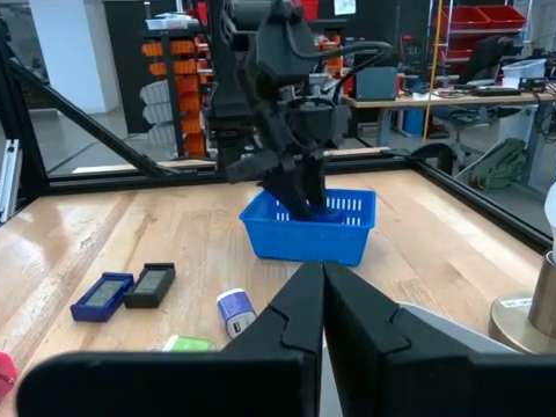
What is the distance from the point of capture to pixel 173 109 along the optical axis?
2512 mm

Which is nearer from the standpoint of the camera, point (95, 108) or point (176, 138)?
point (176, 138)

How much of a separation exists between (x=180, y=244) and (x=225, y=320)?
195 millimetres

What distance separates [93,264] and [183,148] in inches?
88.10

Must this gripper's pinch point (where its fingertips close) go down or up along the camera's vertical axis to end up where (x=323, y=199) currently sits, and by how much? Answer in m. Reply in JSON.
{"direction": "up", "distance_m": 0.030}

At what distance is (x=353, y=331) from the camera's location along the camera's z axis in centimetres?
7.1

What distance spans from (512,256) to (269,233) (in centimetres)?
28.2

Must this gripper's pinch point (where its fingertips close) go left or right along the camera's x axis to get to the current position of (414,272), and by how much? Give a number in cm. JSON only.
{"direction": "right", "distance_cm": 13.7}

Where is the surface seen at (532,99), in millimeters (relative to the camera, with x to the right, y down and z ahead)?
(1498, -644, 2172)

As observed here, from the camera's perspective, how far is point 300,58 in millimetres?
368

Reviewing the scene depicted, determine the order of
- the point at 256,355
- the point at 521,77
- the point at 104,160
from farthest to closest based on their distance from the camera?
1. the point at 104,160
2. the point at 521,77
3. the point at 256,355

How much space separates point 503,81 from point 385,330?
2931 millimetres

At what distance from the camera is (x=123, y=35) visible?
334.4cm

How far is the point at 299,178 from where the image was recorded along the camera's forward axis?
0.432 m

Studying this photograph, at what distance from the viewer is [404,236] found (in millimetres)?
483

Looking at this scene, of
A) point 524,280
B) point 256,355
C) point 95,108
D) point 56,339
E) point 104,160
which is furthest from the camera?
point 95,108

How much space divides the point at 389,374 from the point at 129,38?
3.877 metres

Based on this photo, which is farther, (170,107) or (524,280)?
(170,107)

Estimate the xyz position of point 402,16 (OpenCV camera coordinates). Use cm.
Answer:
(126.3, -194.1, 377.0)

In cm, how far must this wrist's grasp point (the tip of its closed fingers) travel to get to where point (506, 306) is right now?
29.0

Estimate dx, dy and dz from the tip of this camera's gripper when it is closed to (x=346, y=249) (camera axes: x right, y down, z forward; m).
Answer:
(0.062, 0.025, 0.295)

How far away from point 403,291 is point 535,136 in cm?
277.2

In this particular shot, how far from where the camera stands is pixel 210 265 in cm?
44.2

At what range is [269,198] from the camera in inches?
20.05

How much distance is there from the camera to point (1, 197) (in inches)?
23.85

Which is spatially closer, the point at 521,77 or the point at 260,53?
the point at 260,53

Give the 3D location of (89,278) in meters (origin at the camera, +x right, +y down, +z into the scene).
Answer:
(-0.214, 0.080, 0.427)
